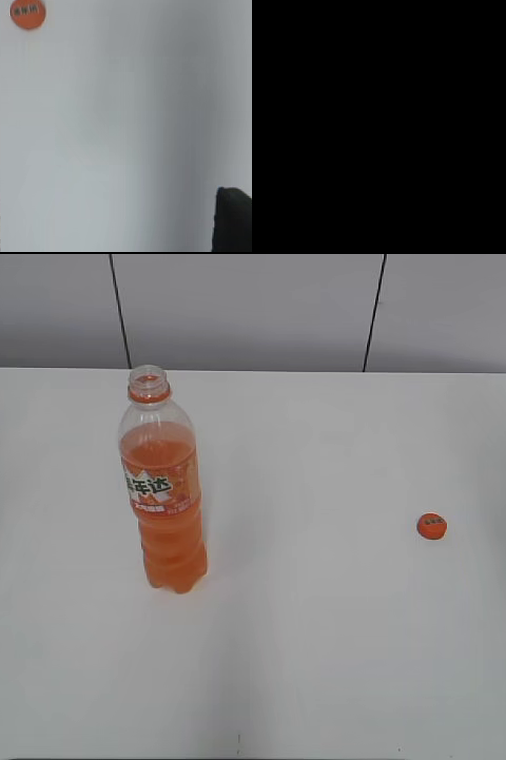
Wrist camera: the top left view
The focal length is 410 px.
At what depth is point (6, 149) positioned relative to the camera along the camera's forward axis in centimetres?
39.2

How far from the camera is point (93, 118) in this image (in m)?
0.39

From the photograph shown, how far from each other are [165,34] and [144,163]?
123 mm

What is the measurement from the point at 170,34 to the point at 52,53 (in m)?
0.11

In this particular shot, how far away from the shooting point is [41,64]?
392mm

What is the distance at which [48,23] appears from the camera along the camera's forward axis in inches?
15.39

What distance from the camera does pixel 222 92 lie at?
0.39m

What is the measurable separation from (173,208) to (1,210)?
6.47 inches

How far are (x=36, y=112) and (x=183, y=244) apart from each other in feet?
0.61

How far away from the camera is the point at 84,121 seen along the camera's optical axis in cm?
39.2

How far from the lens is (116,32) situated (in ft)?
1.28

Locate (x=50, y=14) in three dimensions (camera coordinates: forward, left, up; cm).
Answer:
(39.1, 7.1, 10.5)

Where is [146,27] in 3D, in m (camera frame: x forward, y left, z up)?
(0.391, -0.019, 0.092)

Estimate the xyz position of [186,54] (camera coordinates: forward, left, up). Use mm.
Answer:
(391, -56, 67)

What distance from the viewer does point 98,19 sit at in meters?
0.39

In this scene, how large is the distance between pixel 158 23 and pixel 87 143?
0.13 meters

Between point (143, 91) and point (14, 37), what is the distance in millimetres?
132

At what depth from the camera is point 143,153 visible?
0.39 m
